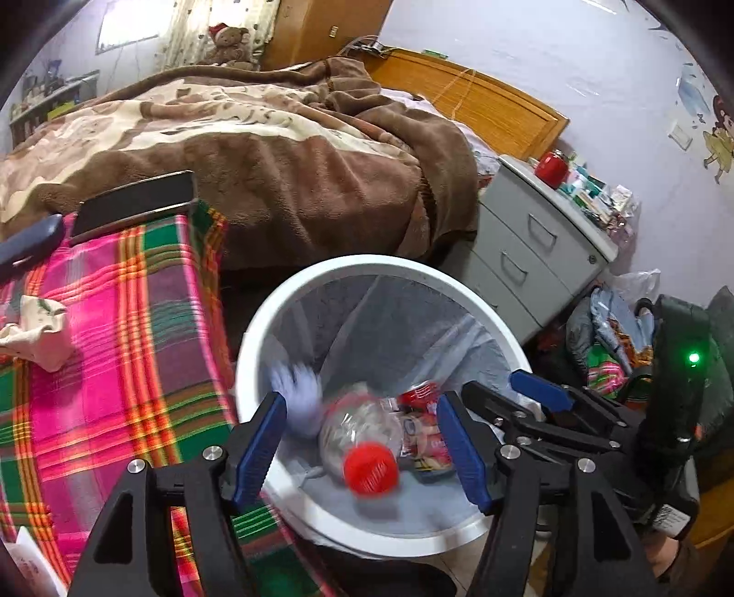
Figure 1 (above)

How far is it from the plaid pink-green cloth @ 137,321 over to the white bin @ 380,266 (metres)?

0.209

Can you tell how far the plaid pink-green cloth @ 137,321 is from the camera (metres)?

0.154

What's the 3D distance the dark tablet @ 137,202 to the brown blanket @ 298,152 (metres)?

0.360

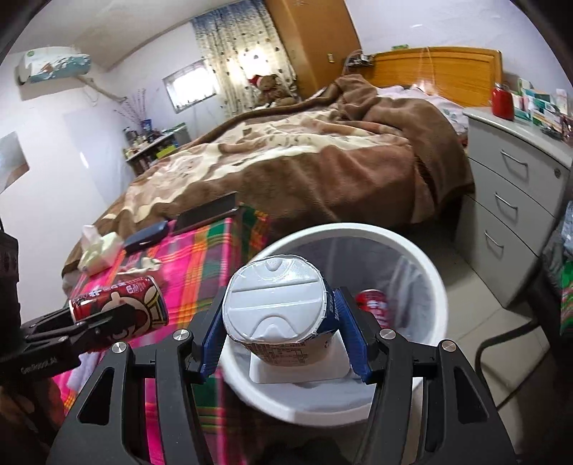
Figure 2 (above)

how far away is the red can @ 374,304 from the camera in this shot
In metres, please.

0.253

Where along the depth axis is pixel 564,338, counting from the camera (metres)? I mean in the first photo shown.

0.461

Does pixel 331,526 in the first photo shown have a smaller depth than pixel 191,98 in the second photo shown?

yes

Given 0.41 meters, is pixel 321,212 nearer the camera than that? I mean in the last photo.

no

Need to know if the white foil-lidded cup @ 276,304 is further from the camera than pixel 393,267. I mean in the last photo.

no

